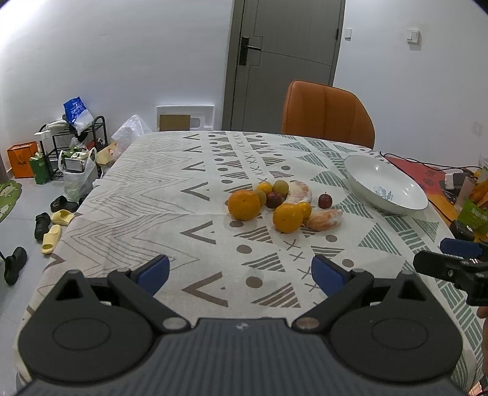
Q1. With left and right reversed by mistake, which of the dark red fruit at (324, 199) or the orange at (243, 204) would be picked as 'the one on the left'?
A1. The dark red fruit

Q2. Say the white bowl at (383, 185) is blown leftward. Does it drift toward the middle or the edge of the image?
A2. The middle

